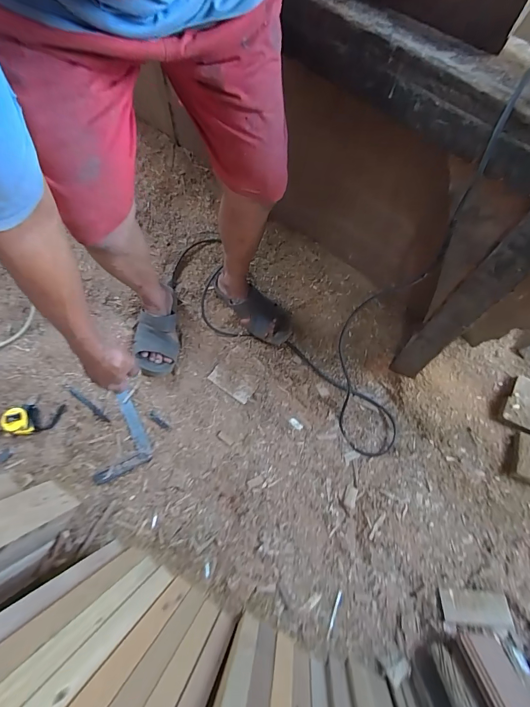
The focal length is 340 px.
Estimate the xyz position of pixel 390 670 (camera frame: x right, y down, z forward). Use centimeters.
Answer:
(24.3, 61.2, 65.4)

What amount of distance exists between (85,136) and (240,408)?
0.625m

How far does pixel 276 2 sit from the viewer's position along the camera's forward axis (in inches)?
18.02

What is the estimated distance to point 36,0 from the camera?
1.146 ft

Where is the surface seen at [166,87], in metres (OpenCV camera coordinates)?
(-0.303, -0.818, 1.040)

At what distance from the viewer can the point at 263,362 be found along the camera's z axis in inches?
37.24

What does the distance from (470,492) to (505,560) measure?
144mm

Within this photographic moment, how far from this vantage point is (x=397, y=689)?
0.634 m

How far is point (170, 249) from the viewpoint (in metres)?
1.076

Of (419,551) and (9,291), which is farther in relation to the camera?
(9,291)

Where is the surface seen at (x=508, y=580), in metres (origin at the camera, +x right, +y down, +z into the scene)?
(0.523, 0.488, 0.727)

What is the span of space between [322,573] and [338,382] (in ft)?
1.490

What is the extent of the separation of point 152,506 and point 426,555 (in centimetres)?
61.8

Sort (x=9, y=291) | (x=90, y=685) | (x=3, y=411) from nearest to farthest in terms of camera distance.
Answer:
(x=90, y=685), (x=3, y=411), (x=9, y=291)

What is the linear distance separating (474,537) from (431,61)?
906 millimetres

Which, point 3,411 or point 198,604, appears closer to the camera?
point 198,604

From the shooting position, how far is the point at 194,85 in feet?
1.609

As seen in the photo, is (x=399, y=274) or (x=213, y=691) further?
(x=399, y=274)

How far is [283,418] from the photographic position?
2.877 feet

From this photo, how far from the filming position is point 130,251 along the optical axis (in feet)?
2.077

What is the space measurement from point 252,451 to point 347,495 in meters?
0.246

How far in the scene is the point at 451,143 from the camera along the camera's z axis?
1.648ft

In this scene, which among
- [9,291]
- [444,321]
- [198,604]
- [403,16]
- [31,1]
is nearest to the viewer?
[31,1]
